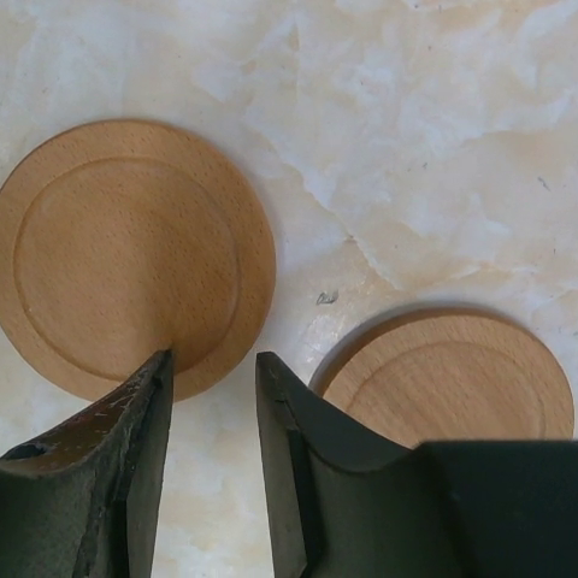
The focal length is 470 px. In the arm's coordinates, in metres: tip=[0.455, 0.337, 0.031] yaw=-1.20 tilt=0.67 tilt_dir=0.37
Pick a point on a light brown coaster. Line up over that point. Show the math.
Light brown coaster: pixel (131, 246)
Where the gripper would land: (214, 353)
Gap right in the image ≈ -0.025 m
Gap up in the image ≈ 0.034 m
Image right, in the arm's axes = (cos(yaw), sin(yaw)) = (cos(-1.20), sin(-1.20)) = (0.362, -0.932)
Image up, in the arm's axes = (-sin(yaw), cos(yaw)) = (0.932, 0.362)
Move = gap right × image right + gap up × image up = -0.025 × (0.362, -0.932) + 0.034 × (0.932, 0.362) = (0.023, 0.036) m
Goal = tip + move = (0.455, 0.337) + (0.023, 0.036) = (0.478, 0.373) m
Length of the move = √(0.023² + 0.036²) = 0.043 m
Already lined up (within 0.02 m)? 0.043 ≥ 0.02, so no
